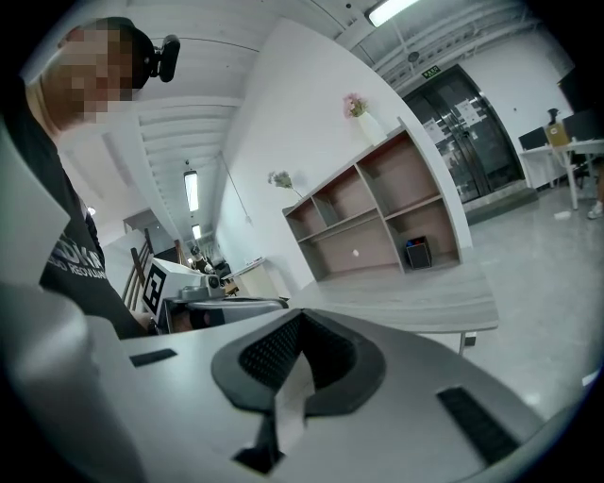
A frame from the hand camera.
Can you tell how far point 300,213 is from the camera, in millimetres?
1015 millimeters

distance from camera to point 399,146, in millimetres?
469 millimeters

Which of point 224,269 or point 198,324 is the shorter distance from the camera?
point 198,324

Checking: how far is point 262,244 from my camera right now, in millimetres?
1783 millimeters

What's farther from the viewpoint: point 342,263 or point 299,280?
point 299,280

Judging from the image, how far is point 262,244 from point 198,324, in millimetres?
1700 millimeters

